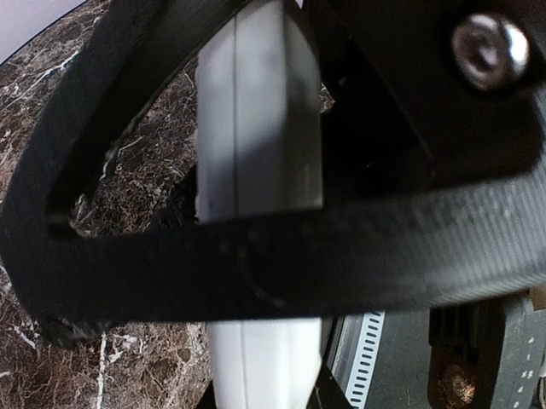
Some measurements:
The direct distance between the surface at <330, 166> and the surface at <90, 388> works out to 34.5 cm.
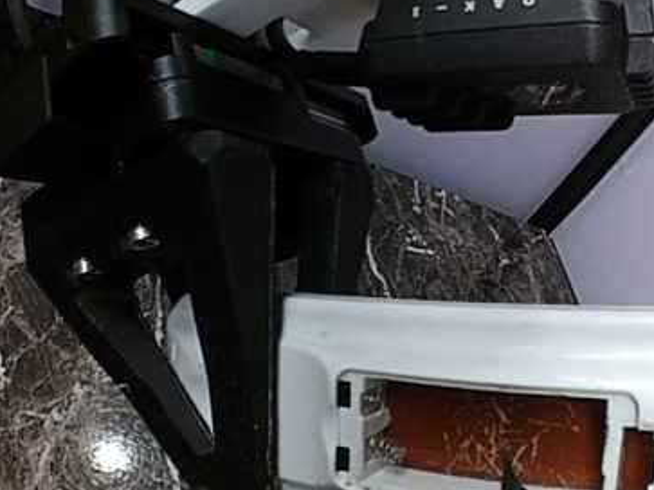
The direct distance between the surface at <38, 74> and the surface at <463, 65> works out to 7.9 cm.
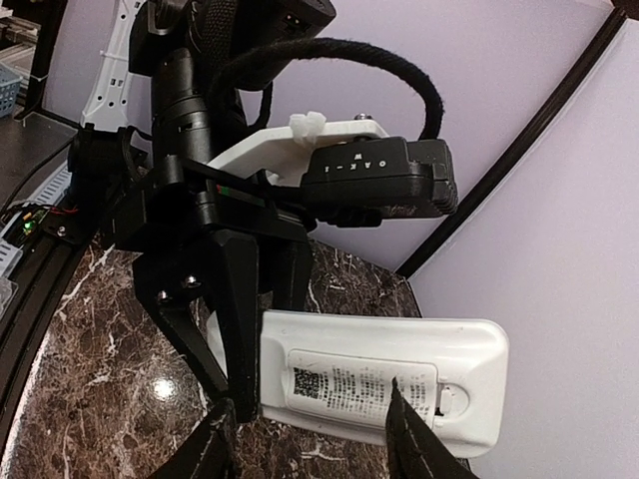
The direct distance between the surface at <283, 117> and the surface at <574, 31> works out to 73.0 cm.
